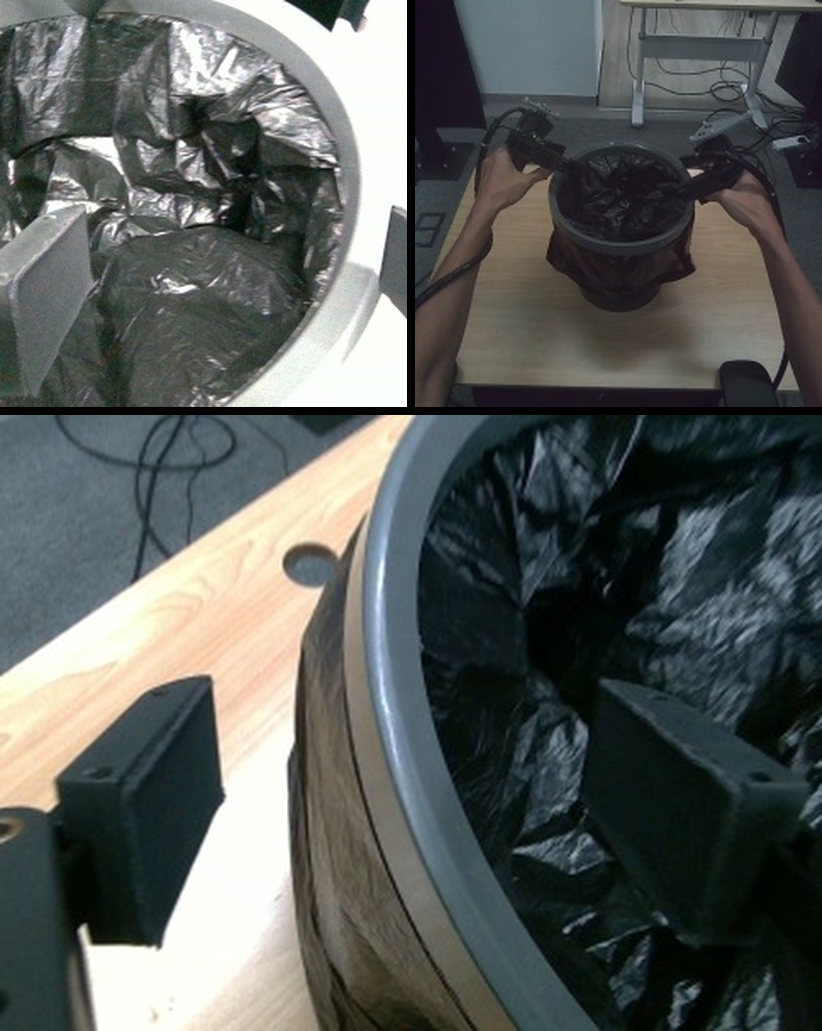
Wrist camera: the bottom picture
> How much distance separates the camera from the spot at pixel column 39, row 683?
approximately 36.9 centimetres
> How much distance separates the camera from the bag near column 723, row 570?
approximately 21.3 centimetres
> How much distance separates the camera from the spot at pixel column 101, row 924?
approximately 7.3 centimetres
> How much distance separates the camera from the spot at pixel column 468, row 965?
approximately 9.1 centimetres
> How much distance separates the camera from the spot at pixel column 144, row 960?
approximately 30.9 centimetres
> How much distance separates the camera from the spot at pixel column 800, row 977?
approximately 7.1 centimetres
